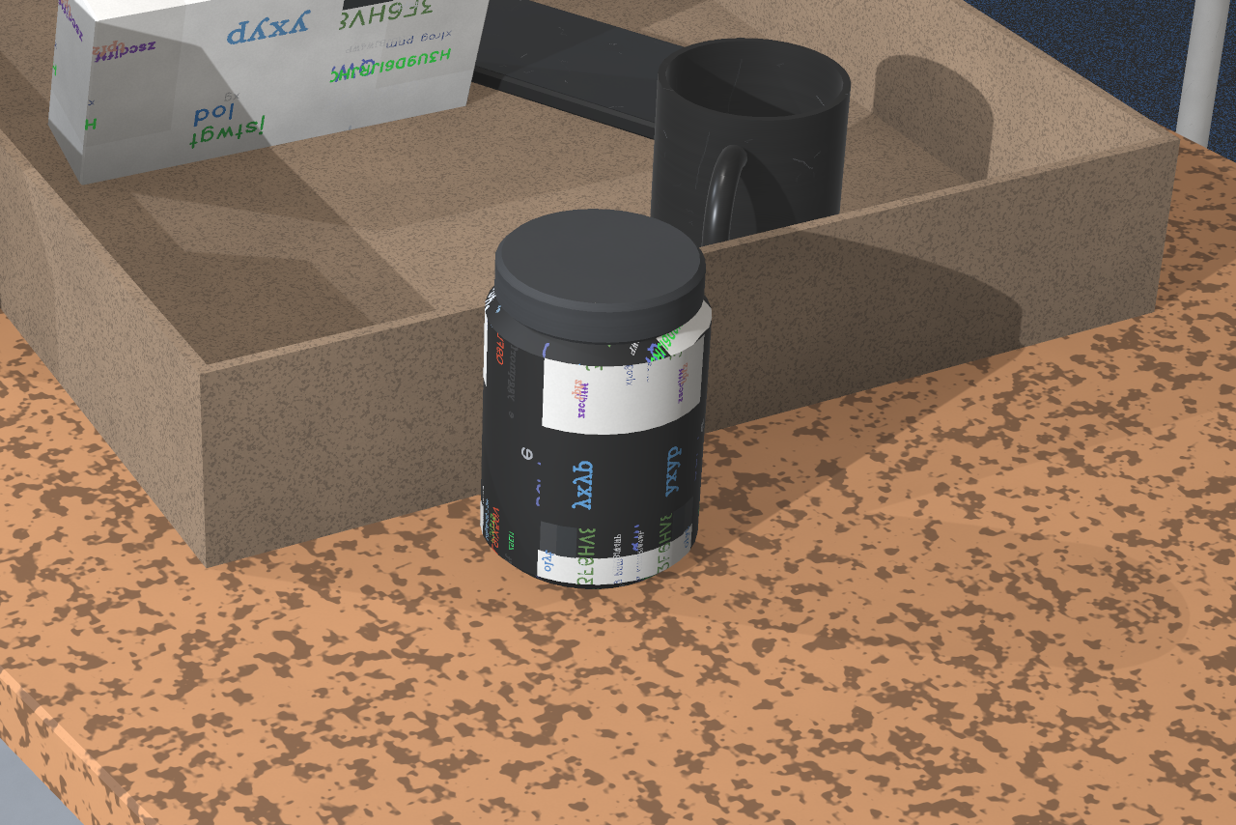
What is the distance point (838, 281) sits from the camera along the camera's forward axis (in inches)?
43.66

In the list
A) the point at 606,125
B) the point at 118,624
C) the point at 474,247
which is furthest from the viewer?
the point at 606,125

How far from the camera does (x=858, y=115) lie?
52.60 inches

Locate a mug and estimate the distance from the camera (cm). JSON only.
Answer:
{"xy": [746, 156], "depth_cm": 114.6}

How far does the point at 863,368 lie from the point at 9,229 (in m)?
0.32

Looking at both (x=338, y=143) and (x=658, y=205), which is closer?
(x=658, y=205)

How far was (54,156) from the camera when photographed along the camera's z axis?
127.0cm

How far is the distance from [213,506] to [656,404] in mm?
152

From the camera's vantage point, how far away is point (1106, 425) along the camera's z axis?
112.8cm

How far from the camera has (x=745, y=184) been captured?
3.782 feet

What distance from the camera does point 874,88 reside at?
1.33 meters

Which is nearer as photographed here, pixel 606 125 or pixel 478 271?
pixel 478 271

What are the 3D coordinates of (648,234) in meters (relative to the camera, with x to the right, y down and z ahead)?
(0.010, -0.058, 1.007)

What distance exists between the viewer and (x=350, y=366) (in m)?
1.01

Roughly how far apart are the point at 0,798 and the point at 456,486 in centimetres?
100.6

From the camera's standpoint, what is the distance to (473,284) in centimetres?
119.3

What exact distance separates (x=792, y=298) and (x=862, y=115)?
255mm

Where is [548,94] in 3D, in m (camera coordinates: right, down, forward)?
(-0.030, -0.137, 1.326)
